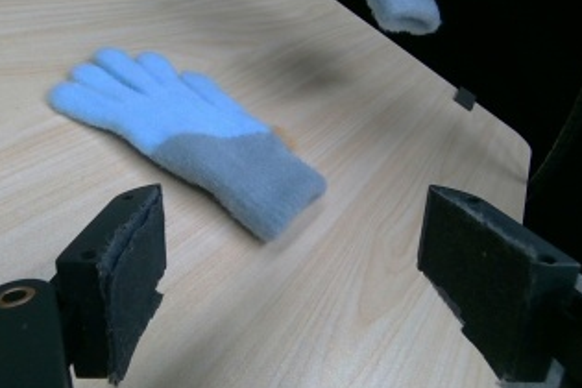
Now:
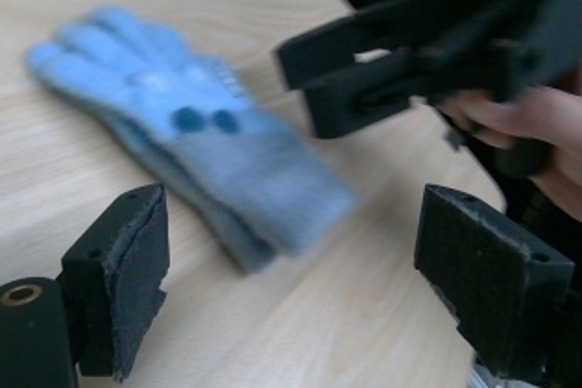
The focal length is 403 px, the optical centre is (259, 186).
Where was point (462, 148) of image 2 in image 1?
[477, 105]
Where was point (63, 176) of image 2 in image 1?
[91, 189]
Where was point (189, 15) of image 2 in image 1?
[180, 38]
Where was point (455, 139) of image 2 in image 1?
[468, 98]
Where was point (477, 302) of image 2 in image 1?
on the gripper
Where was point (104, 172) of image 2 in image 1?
[125, 181]
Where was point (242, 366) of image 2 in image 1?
[273, 324]
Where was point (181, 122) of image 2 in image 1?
moved
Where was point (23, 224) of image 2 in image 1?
[64, 231]
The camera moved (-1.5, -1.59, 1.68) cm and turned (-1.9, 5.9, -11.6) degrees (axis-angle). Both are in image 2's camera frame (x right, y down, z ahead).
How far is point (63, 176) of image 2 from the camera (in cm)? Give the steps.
Same point in image 1: (91, 189)
Lens distortion: small
With the camera's turn undone = (91, 189) rotated by (1.9, -5.9, 11.6) degrees = (44, 136)
Disparity in y = 136 - 176 = -40 px
Pixels from centre = 136 - 186 = -50 px
Depth = (focal length * move down - pixels from centre * move ahead) / disparity = (403 * (-1.59) - (-50) * 1.68) / (-40) = (-640.77 - (-84)) / (-40) = -556.77 / (-40) = 13.9 cm
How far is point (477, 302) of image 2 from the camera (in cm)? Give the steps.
Same point in image 1: it moves with the camera, so can't triangulate
Depth ~ 8.1 cm
